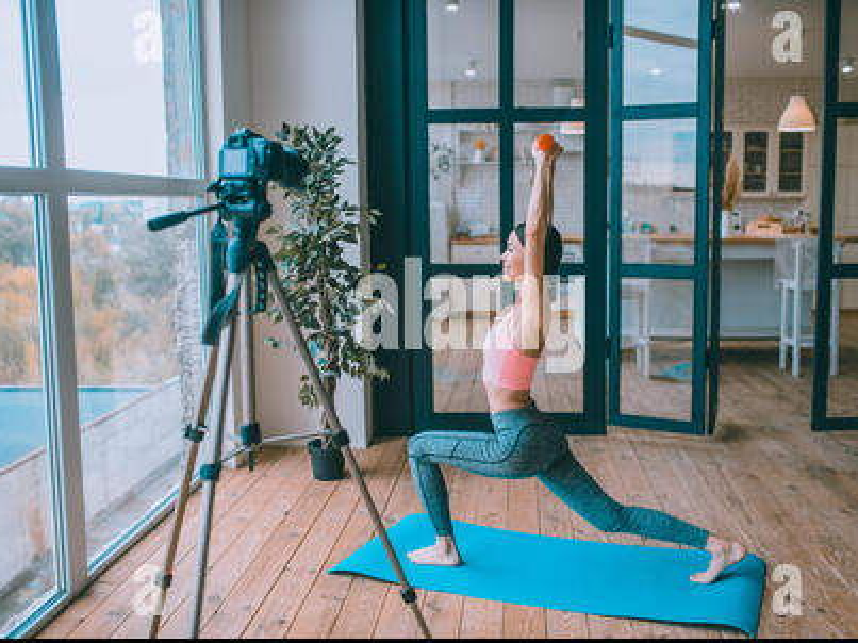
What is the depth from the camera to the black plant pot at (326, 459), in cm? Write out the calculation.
Edges: (319, 438), (319, 481)
Actual size parallel to the image plane ≈ 18.6 cm
Apparent size = 481 − 438 = 43 px
Focal length ≈ 840 px
Distance = focal length × actual size ÷ apparent size = 840 × 18.6 ÷ 43 = 363.3 cm
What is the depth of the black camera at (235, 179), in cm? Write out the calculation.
Edges: (252, 131), (153, 232)
Actual size parallel to the image plane ≈ 31.2 cm
Apparent size = √((252 − 153)² + (232 − 131)²) = 141 px
Distance = focal length × actual size ÷ apparent size = 840 × 31.2 ÷ 141 = 185.9 cm
